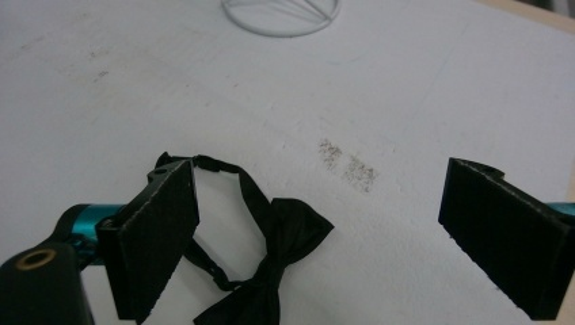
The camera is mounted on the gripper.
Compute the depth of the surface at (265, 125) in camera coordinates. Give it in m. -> Around 0.247 metres.
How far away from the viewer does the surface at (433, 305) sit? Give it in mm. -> Looks like 176 millimetres.
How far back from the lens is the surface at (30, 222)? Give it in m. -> Around 0.200 metres.
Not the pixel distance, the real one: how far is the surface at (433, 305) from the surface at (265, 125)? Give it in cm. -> It's about 17.3 centimetres.
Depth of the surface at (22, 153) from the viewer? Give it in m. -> Looks like 0.229 metres.
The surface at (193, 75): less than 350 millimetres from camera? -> yes
